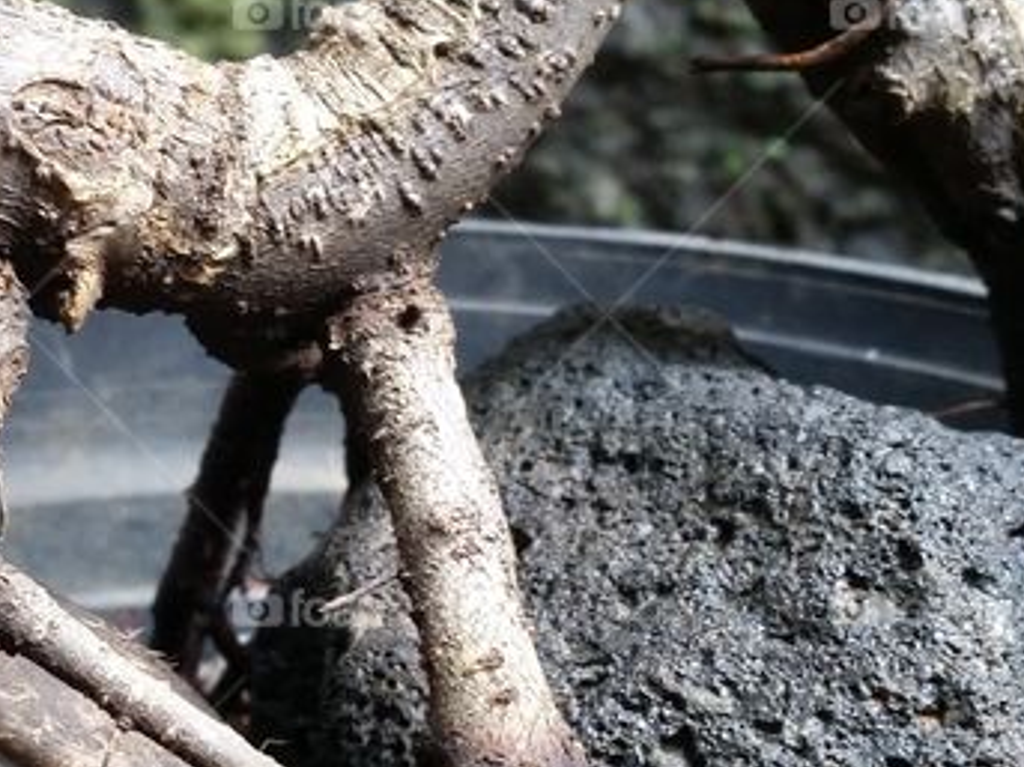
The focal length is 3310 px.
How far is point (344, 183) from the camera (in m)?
0.425
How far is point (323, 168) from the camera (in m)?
0.425
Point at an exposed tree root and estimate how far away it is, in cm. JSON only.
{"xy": [222, 517], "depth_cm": 49.8}
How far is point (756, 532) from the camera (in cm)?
44.2
